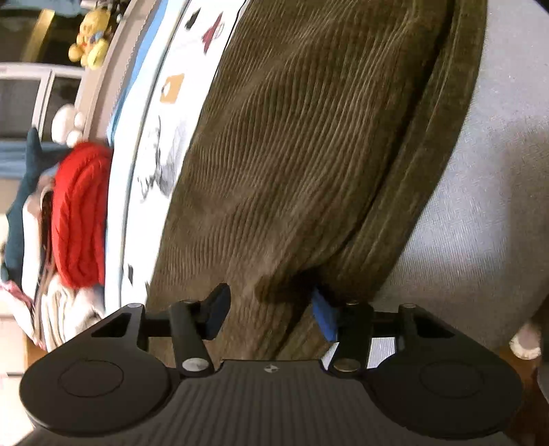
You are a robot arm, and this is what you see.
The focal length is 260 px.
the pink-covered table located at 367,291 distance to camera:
No pink-covered table visible.
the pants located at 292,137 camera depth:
17 cm.
